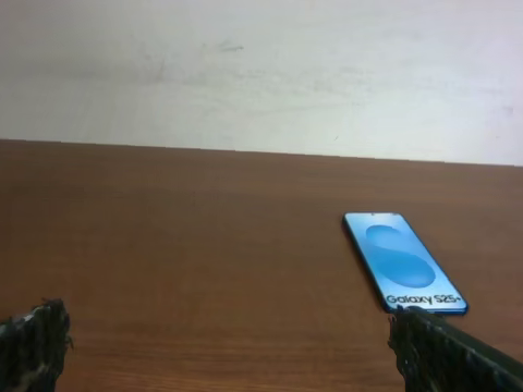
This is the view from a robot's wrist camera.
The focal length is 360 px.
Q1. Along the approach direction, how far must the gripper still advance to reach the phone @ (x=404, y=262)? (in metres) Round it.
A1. 0.23 metres.

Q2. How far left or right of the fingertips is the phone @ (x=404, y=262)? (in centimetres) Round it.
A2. Right 18 centimetres.

